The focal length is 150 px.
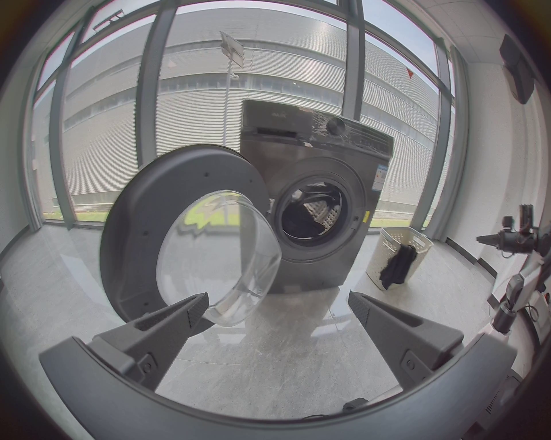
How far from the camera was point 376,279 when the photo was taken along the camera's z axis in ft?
2.698

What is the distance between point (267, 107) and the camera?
0.367 metres

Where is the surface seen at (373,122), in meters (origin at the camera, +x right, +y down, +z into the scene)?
(0.826, -0.815, 0.963)

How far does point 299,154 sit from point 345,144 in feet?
0.540

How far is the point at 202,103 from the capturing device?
2.629 ft

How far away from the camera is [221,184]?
0.859 ft

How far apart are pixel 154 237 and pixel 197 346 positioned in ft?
1.920

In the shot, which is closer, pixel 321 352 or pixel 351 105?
pixel 321 352

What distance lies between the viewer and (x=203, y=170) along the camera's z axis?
0.709 ft

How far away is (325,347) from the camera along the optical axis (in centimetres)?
50.5

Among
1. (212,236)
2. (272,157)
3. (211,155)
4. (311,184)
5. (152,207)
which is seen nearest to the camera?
(152,207)

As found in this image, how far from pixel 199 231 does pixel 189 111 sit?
106.5cm

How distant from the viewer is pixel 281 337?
1.795 ft

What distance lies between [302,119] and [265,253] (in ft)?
1.322

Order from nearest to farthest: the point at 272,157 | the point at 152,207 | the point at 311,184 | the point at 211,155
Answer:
the point at 152,207, the point at 211,155, the point at 272,157, the point at 311,184

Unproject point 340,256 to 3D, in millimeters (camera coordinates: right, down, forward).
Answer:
(320, 176, 681)

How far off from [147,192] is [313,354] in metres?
0.751

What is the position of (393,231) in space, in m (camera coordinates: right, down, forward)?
(0.821, 0.077, 0.866)

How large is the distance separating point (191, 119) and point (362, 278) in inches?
63.51

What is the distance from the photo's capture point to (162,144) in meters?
0.856

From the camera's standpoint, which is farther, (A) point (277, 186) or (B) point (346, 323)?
(B) point (346, 323)

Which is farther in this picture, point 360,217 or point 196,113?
point 196,113

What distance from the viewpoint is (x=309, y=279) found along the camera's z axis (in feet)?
2.366
